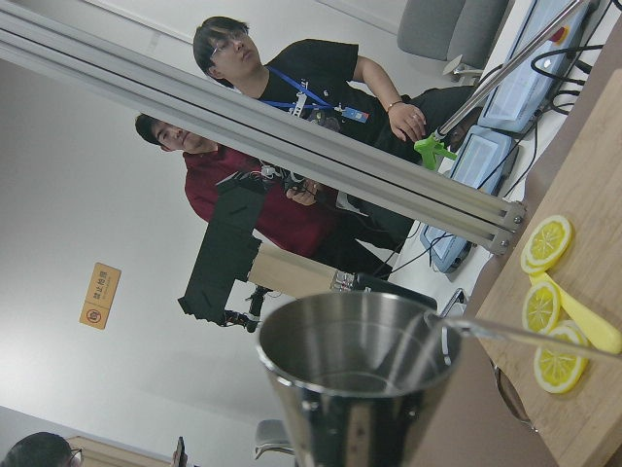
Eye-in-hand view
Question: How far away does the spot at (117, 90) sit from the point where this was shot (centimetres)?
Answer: about 51.4 centimetres

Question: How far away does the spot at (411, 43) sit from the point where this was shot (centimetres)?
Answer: about 208.2 centimetres

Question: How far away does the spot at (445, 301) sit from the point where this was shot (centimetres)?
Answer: about 93.2 centimetres

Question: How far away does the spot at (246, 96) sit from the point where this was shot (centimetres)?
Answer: about 52.5 centimetres

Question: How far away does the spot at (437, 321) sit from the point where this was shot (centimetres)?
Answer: about 23.3 centimetres

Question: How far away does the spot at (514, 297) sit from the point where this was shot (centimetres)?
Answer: about 50.0 centimetres

